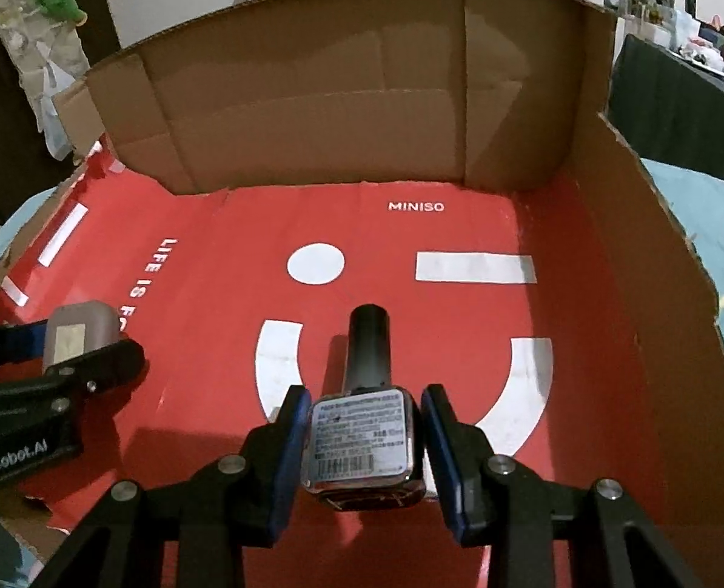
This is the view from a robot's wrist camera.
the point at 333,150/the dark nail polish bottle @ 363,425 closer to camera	the dark nail polish bottle @ 363,425
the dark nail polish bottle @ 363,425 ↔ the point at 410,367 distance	6.2 cm
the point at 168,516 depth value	6.3 cm
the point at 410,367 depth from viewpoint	16.0 cm
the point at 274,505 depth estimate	6.8 cm
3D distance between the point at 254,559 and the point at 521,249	20.2 cm
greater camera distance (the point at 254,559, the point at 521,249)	the point at 521,249
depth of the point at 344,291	19.2 cm
